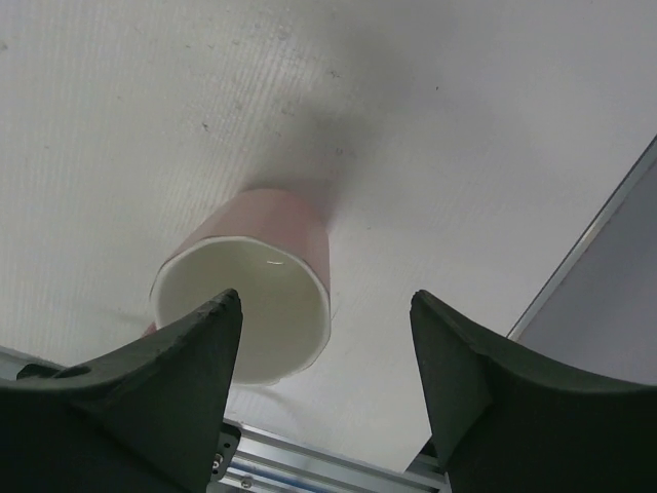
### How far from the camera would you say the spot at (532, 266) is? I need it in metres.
Roughly 0.294 metres

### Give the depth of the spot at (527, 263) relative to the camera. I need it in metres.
Roughly 0.292 metres

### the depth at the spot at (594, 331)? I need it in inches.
Roughly 10.9 inches

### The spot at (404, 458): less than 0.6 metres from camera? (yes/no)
Yes

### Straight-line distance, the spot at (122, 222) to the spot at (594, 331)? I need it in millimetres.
Roughly 343 millimetres

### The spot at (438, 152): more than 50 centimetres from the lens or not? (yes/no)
No

